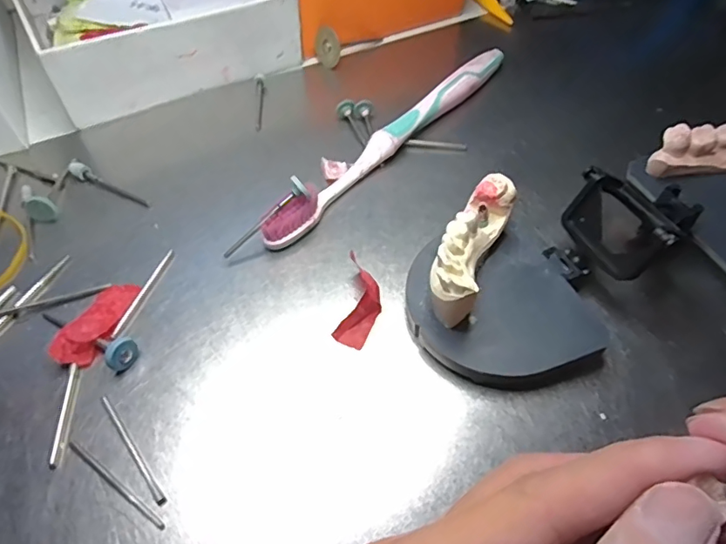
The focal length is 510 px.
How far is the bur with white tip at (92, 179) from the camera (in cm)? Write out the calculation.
Edges: (69, 162), (146, 207)
True size parallel to the image plane ≈ 4.1 cm
Size in pixels = √((146 − 69)² + (207 − 162)²) = 89 px
Depth = focal length × true size / size in pixels = 510 × 4.1 / 89 = 23.5 cm
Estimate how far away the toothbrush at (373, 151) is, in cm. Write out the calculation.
Edges: (264, 246), (499, 49)
True size parallel to the image plane ≈ 15.0 cm
Size in pixels = √((499 − 264)² + (246 − 49)²) = 307 px
Depth = focal length × true size / size in pixels = 510 × 15.0 / 307 = 24.9 cm
